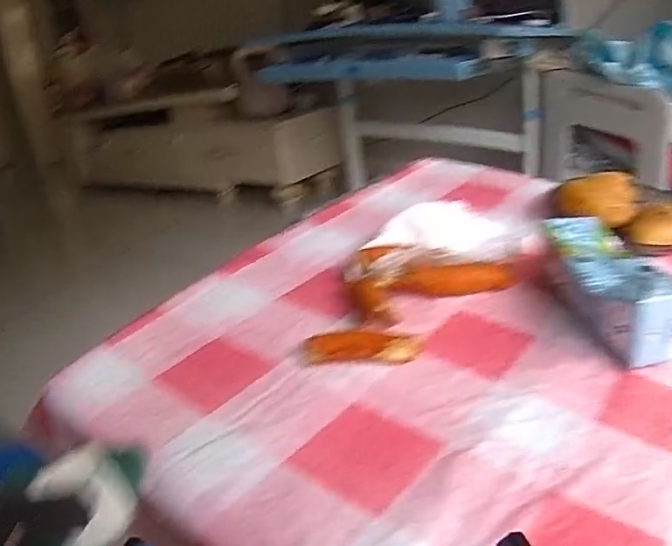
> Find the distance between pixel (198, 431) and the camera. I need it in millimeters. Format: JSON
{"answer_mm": 265}
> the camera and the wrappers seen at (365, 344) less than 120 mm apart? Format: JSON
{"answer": false}
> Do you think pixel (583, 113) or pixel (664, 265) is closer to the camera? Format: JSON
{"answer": "pixel (664, 265)"}
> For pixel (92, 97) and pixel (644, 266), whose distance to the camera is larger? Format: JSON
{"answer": "pixel (92, 97)"}
